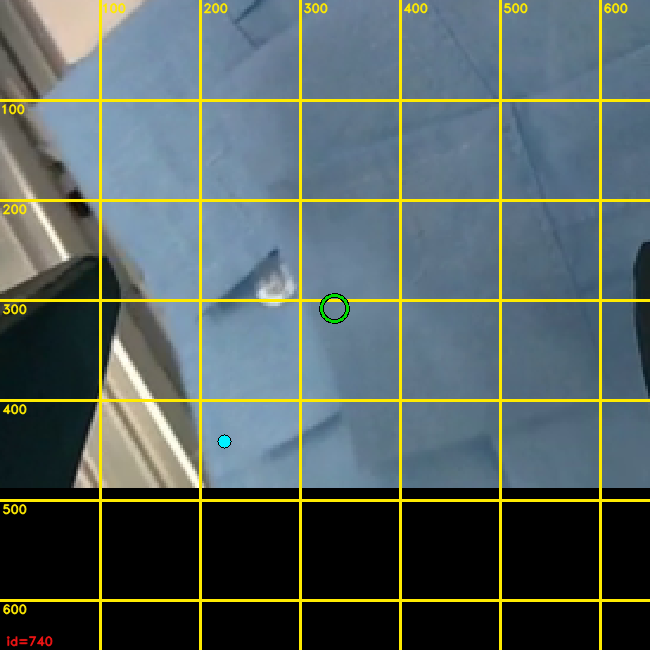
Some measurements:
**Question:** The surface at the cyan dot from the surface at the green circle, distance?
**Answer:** 4.9 centimetres

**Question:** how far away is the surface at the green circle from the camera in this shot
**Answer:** 21.7 centimetres

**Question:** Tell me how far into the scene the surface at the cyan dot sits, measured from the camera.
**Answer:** 24.0 centimetres

